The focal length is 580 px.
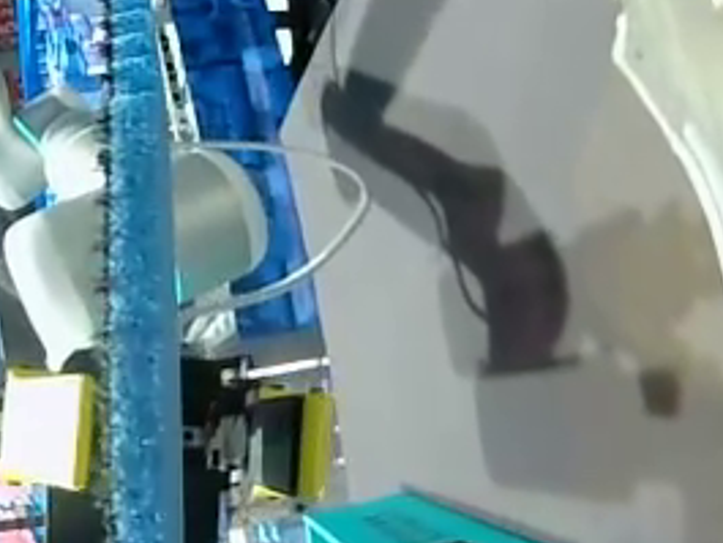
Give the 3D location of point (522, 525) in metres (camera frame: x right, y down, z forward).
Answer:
(0.156, 0.213, 0.470)

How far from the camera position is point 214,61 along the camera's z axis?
8.139 feet

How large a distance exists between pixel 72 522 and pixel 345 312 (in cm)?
70.2

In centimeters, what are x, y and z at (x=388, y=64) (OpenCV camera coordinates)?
(4.0, -22.4, 60.2)

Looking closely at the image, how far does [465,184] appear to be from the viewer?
0.513 meters

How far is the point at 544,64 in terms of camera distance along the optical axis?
0.383 meters

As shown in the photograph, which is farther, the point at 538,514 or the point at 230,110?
the point at 230,110

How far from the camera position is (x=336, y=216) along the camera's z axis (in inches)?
32.88

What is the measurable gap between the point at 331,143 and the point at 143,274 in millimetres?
761

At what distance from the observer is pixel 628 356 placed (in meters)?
0.350

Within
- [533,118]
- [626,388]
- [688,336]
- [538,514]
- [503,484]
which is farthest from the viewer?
[503,484]

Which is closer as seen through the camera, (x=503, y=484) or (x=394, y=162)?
(x=503, y=484)

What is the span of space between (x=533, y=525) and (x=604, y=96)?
34.1cm

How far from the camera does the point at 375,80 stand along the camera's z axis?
640 mm

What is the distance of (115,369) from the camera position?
0.062 meters

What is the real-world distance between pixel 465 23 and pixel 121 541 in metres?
0.484

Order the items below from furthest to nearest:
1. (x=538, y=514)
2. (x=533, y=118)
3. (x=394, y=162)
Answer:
1. (x=394, y=162)
2. (x=538, y=514)
3. (x=533, y=118)

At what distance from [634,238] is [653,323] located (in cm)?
5.1

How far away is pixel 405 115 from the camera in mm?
594

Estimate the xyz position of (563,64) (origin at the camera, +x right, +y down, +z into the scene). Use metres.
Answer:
(0.145, -0.144, 0.365)

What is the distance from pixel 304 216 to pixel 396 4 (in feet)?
1.588

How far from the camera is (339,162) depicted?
0.772 m
